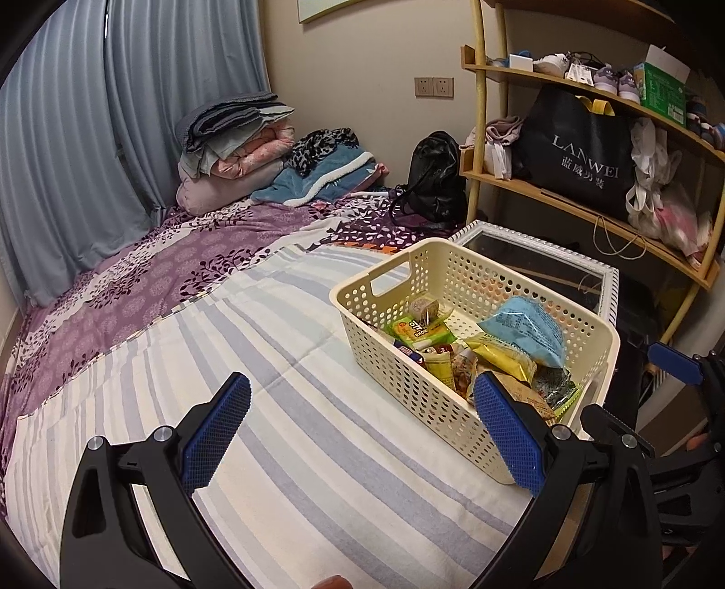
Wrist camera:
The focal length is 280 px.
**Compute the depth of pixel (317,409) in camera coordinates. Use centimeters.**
29.9cm.

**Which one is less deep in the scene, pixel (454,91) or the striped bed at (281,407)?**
The striped bed at (281,407), I think.

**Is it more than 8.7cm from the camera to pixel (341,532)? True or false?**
True.

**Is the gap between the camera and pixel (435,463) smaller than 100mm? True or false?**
False.

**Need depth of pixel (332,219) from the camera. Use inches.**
36.2in, roughly.

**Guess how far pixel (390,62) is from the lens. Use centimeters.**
About 85.2cm from the camera.

